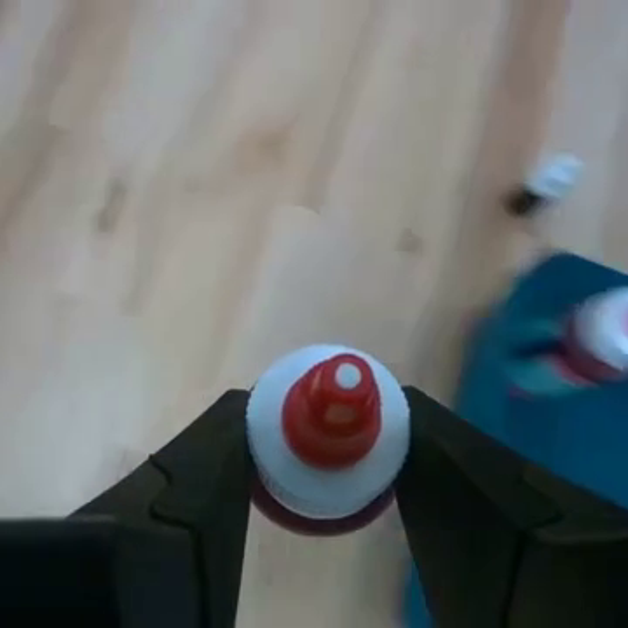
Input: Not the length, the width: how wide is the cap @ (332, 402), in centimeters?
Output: About 1.4 centimeters
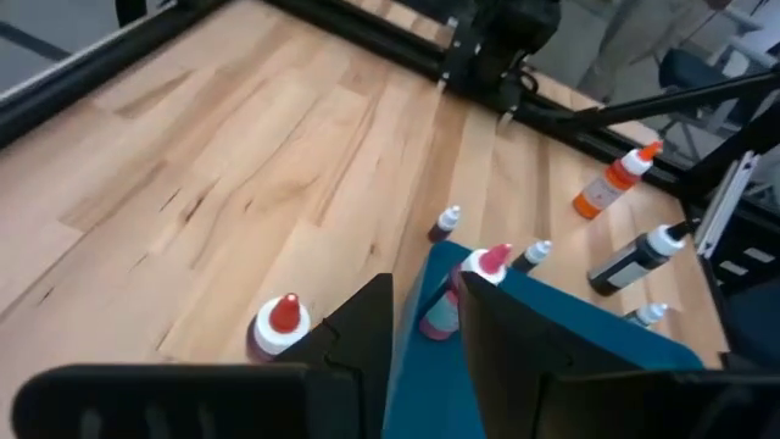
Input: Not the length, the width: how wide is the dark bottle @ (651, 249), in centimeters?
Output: About 3.3 centimeters
